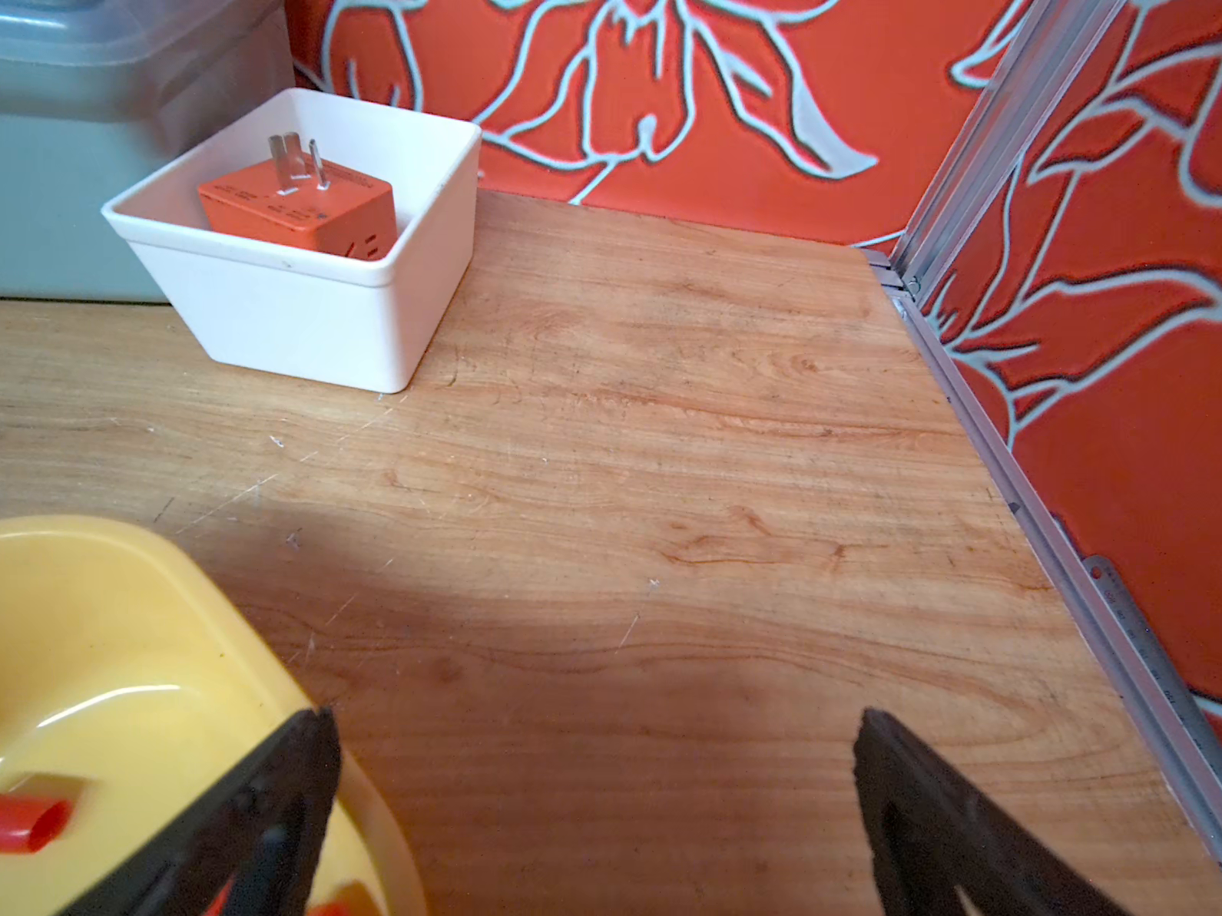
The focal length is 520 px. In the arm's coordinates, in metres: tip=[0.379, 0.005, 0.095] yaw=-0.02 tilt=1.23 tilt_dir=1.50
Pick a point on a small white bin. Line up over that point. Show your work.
Small white bin: pixel (309, 315)
Where the gripper would land: (567, 835)
Offset right in the image: about -0.124 m
Offset up in the image: about 0.160 m
Image right, in the arm's axes = (cos(yaw), sin(yaw)) = (cos(-0.02), sin(-0.02)) = (1.000, -0.020)
Image up, in the arm's axes = (-sin(yaw), cos(yaw)) = (0.020, 1.000)
Move = offset right * image right + offset up * image up = -0.124 * (1.000, -0.020) + 0.160 * (0.020, 1.000) = (-0.121, 0.162) m
New position = tip + move = (0.379, 0.005) + (-0.121, 0.162) = (0.258, 0.167) m
Length of the move = sqrt((-0.121)^2 + 0.162^2) = 0.202 m
Lined up before the move (within 0.02 m)? 0.202 >= 0.02, so no
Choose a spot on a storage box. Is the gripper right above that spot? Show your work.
Storage box: pixel (38, 100)
Where the gripper would land: (567, 835)
Offset right in the image: about -0.246 m
Offset up in the image: about 0.218 m
Image right, in the arm's axes = (cos(yaw), sin(yaw)) = (cos(-0.02), sin(-0.02)) = (1.000, -0.020)
Image up, in the arm's axes = (-sin(yaw), cos(yaw)) = (0.020, 1.000)
Move = offset right * image right + offset up * image up = -0.246 * (1.000, -0.020) + 0.218 * (0.020, 1.000) = (-0.242, 0.223) m
New position = tip + move = (0.379, 0.005) + (-0.242, 0.223) = (0.137, 0.228) m
Length of the move = sqrt((-0.242)^2 + 0.223^2) = 0.329 m
Lined up (within 0.02 m)? 0.329 >= 0.02, so no
